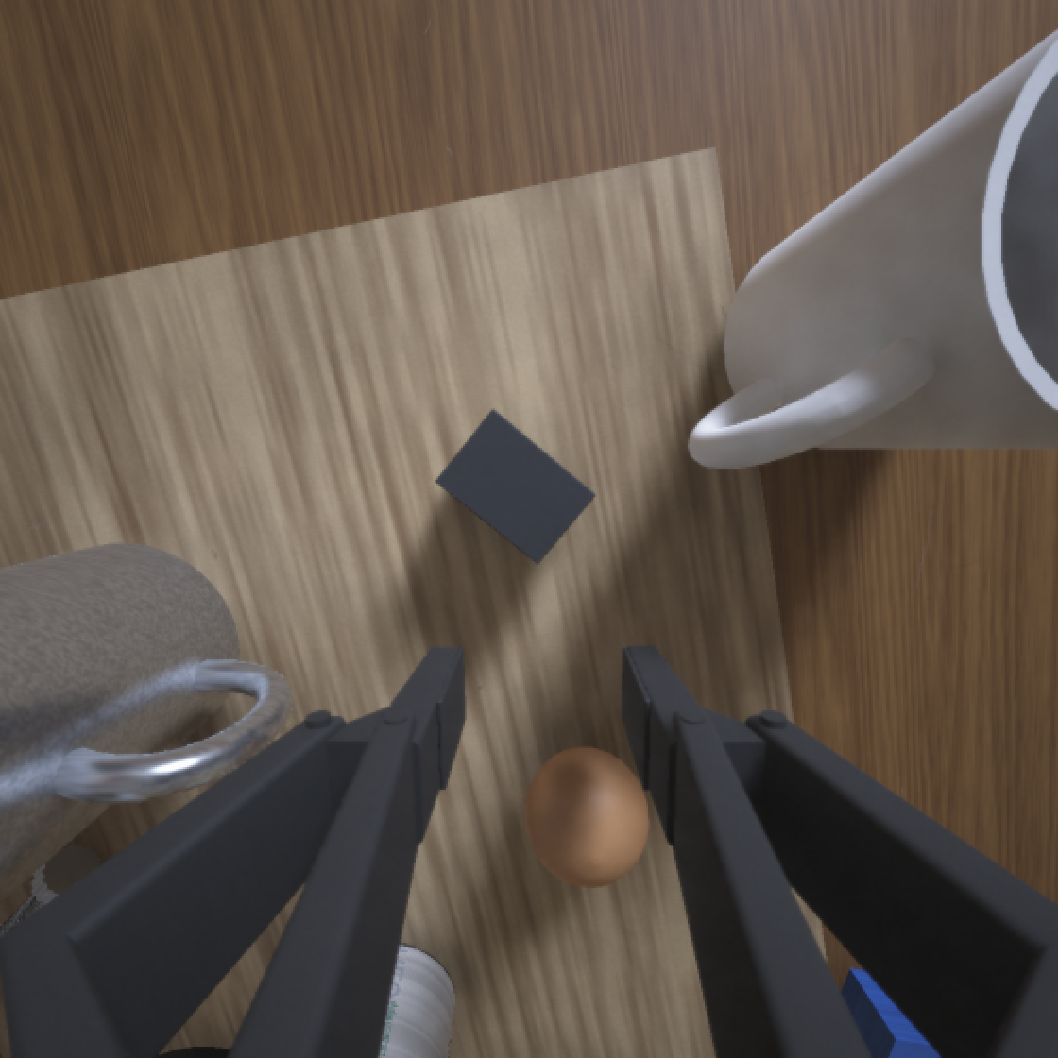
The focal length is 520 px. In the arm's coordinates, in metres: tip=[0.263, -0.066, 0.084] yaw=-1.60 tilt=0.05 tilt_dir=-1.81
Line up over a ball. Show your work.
Ball: at (586, 817)
Spot straight below the gripper: (535, 623)
Error right in the picture ~ 0.014 m
Error up in the picture ~ -0.050 m
Picture right, in the arm's axes = (cos(yaw), sin(yaw)) = (cos(-1.60), sin(-1.60)) = (-0.029, -1.000)
Picture up, in the arm's axes = (-sin(yaw), cos(yaw)) = (1.000, -0.029)
Move = error right * picture right + error up * picture up = 0.014 * (-0.029, -1.000) + (-0.050) * (1.000, -0.029) = (-0.050, -0.013) m
Goal = tip + move = (0.263, -0.066) + (-0.050, -0.013) = (0.213, -0.079) m
Distance to move = sqrt((-0.050)**2 + (-0.013)**2) = 0.052 m
Already lined up (within 0.02 m)? 0.052 >= 0.02, so no
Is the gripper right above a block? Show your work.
Block: at (514, 486)
Spot straight below the gripper: (535, 623)
Error right in the picture ~ -0.007 m
Error up in the picture ~ 0.054 m
Picture right, in the arm's axes = (cos(yaw), sin(yaw)) = (cos(-1.60), sin(-1.60)) = (-0.029, -1.000)
Picture up, in the arm's axes = (-sin(yaw), cos(yaw)) = (1.000, -0.029)
Move = error right * picture right + error up * picture up = -0.007 * (-0.029, -1.000) + 0.054 * (1.000, -0.029) = (0.054, 0.005) m
Goal = tip + move = (0.263, -0.066) + (0.054, 0.005) = (0.317, -0.061) m
Distance to move = sqrt(0.054**2 + 0.005**2) = 0.054 m
Lined up (within 0.02 m)? 0.054 >= 0.02, so no
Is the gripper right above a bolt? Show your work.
Bolt: at (55, 881)
Spot straight below the gripper: (535, 623)
Error right in the picture ~ -0.174 m
Error up in the picture ~ -0.088 m
Picture right, in the arm's axes = (cos(yaw), sin(yaw)) = (cos(-1.60), sin(-1.60)) = (-0.029, -1.000)
Picture up, in the arm's axes = (-sin(yaw), cos(yaw)) = (1.000, -0.029)
Move = error right * picture right + error up * picture up = -0.174 * (-0.029, -1.000) + (-0.088) * (1.000, -0.029) = (-0.083, 0.177) m
Goal = tip + move = (0.263, -0.066) + (-0.083, 0.177) = (0.180, 0.111) m
Distance to move = sqrt((-0.083)**2 + 0.177**2) = 0.195 m
Lined up (within 0.02 m)? 0.195 >= 0.02, so no
